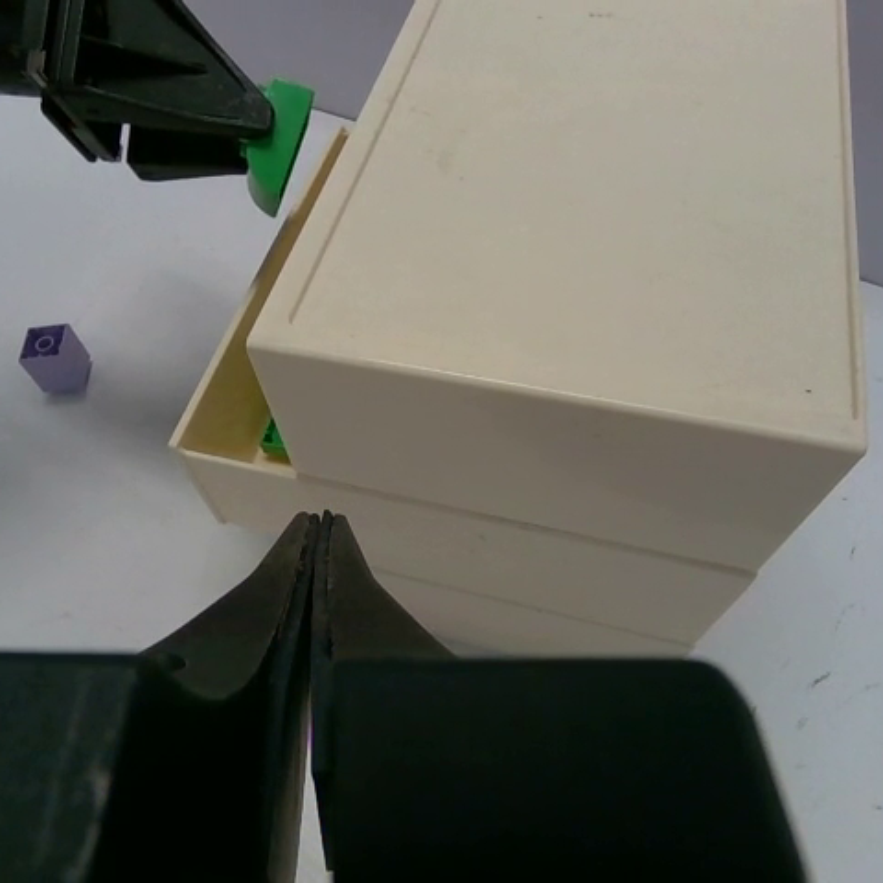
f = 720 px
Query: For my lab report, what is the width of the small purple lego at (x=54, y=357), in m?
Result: 0.048 meters
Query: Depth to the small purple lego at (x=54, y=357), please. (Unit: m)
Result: 0.505 meters
